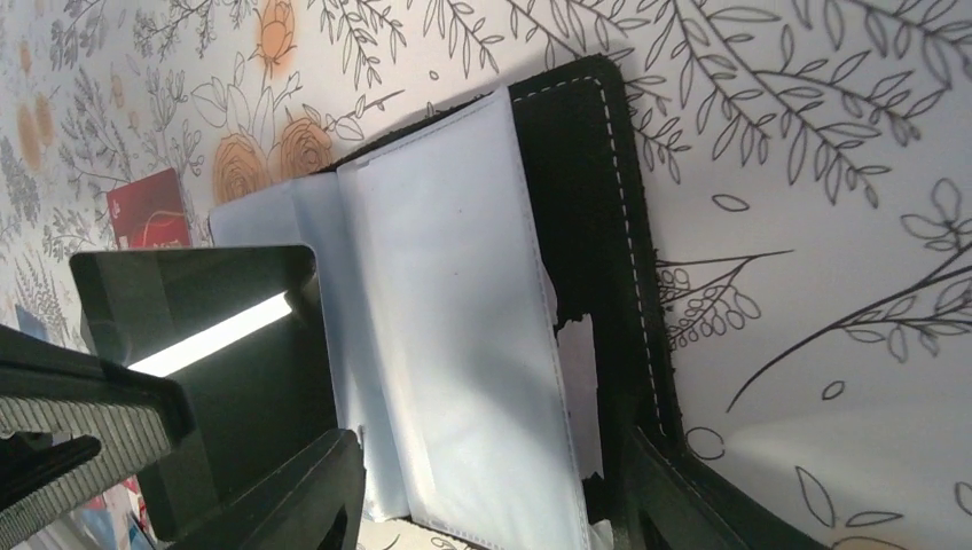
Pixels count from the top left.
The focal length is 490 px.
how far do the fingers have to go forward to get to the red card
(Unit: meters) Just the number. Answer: 0.137
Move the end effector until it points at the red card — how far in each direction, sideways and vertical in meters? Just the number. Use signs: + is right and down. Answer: (-0.160, -0.006)
